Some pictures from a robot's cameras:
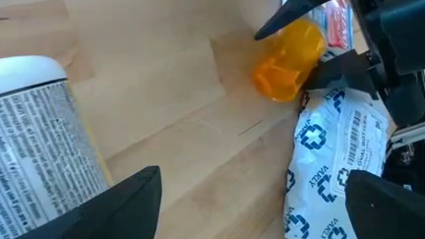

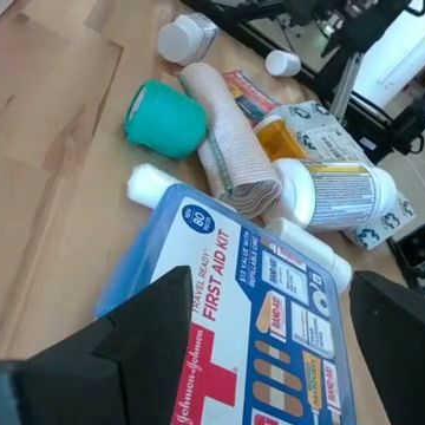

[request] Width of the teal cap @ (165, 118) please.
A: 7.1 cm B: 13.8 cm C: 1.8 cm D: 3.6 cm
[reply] A
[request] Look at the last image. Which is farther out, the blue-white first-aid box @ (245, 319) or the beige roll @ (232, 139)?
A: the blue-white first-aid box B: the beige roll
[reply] B
